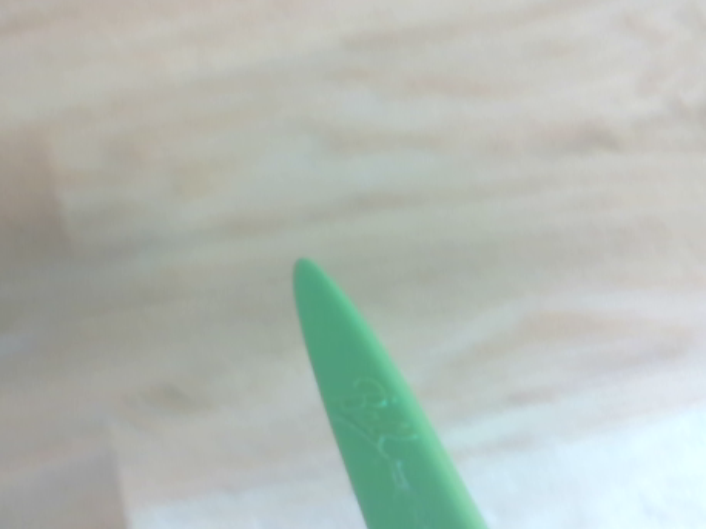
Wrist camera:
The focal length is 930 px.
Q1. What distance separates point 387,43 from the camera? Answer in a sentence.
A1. It's roughly 315 millimetres from the lens.

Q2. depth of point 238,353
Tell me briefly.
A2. Depth: 304 millimetres.

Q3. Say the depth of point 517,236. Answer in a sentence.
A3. It's 310 millimetres away.

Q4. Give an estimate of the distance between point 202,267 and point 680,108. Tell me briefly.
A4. Approximately 165 millimetres.

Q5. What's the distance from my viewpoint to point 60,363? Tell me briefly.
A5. Somewhere near 302 millimetres.

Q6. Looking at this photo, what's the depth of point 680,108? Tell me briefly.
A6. About 315 millimetres.

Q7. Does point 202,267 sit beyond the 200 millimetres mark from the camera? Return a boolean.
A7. true

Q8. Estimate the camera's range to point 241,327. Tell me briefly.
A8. Roughly 304 millimetres.

